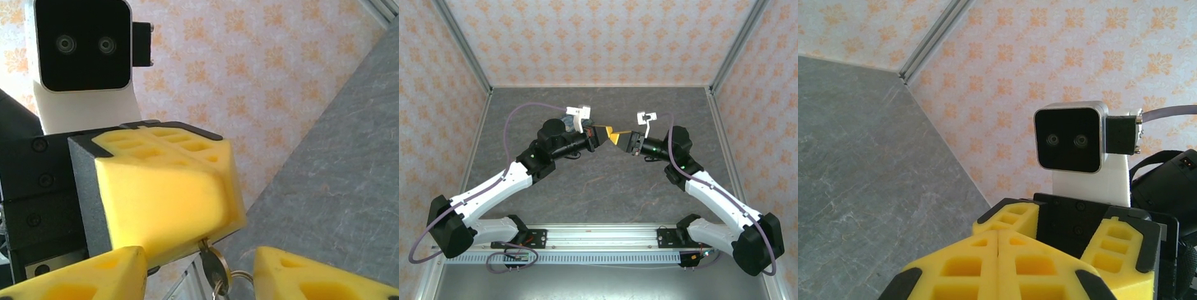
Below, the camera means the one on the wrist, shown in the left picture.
[request] The key @ column 211, row 263: how do the jaws need to move on all three axes to get there? (Unit: centimetres)
[reply] Right by 0.4 centimetres, down by 0.5 centimetres and forward by 0.4 centimetres
